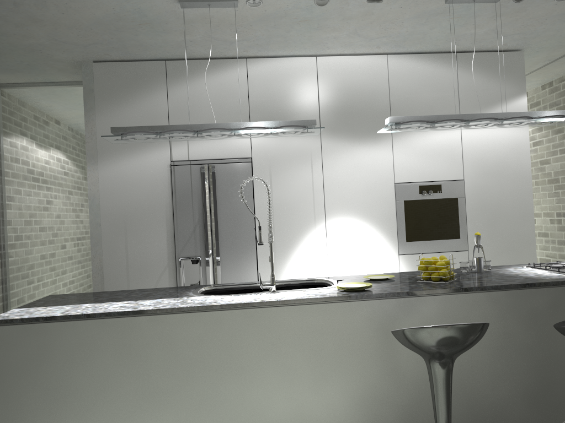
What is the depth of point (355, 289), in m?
2.970
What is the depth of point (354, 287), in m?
2.970
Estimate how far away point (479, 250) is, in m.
3.423
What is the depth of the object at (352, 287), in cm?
297.9
